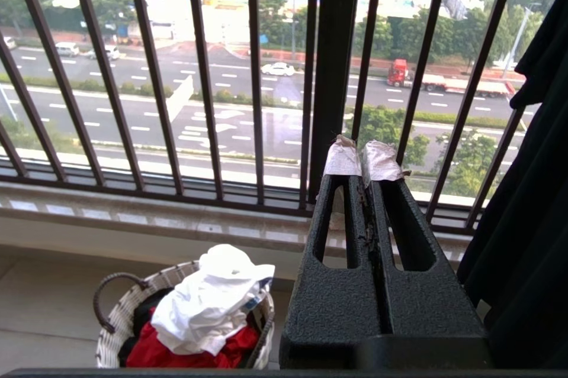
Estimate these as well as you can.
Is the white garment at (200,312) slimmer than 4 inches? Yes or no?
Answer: no
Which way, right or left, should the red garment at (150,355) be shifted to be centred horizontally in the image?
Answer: right
